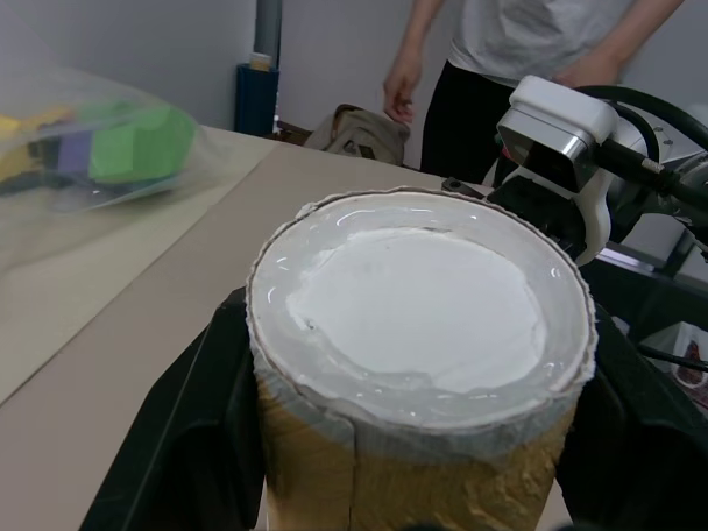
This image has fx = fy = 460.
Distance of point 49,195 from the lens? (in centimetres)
45.7cm

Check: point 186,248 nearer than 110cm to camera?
Yes

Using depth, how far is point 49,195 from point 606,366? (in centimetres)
52.6cm

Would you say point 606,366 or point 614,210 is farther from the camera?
Point 614,210

